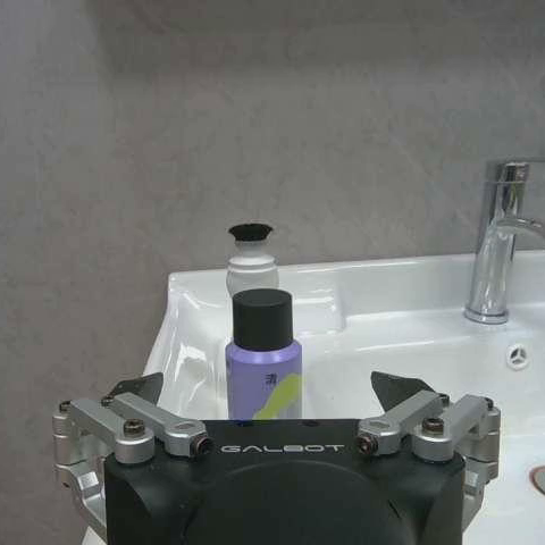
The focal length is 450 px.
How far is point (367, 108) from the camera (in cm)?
55.1
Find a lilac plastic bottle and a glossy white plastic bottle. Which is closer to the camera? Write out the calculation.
Lilac plastic bottle: pixel (265, 380), depth ≈ 24.1 cm
Glossy white plastic bottle: pixel (251, 271), depth ≈ 35.1 cm
Comparison: 24.1 < 35.1
Closer: lilac plastic bottle
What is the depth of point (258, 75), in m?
0.53
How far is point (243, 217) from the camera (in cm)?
56.8
